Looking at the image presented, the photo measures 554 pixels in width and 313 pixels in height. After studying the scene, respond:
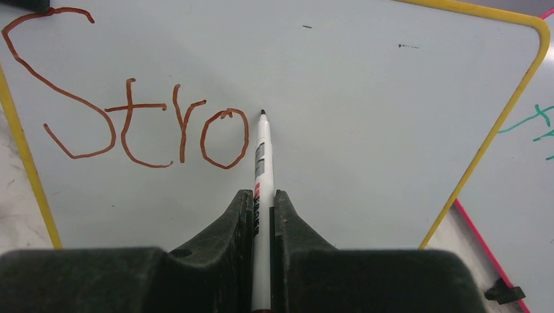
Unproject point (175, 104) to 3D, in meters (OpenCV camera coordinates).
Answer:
(-0.066, -0.034, 0.190)

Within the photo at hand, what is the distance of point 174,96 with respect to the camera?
0.614 ft

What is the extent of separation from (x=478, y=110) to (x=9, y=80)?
0.315 m

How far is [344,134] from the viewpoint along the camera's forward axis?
220 mm

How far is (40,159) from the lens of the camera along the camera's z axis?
0.644 feet

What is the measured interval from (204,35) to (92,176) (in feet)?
0.431

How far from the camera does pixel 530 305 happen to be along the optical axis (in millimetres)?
354

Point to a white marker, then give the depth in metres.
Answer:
[261, 154], 0.159 metres

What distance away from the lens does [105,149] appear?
0.200 meters

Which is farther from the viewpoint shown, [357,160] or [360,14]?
[357,160]

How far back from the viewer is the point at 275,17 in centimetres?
17.0

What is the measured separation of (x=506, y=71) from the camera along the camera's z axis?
20.8cm

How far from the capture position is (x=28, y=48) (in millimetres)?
160

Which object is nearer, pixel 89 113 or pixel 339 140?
pixel 89 113

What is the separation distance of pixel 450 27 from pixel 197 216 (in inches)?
9.03

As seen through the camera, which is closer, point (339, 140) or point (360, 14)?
point (360, 14)

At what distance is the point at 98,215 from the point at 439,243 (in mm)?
404

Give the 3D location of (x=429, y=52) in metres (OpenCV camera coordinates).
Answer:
(0.101, -0.069, 0.193)
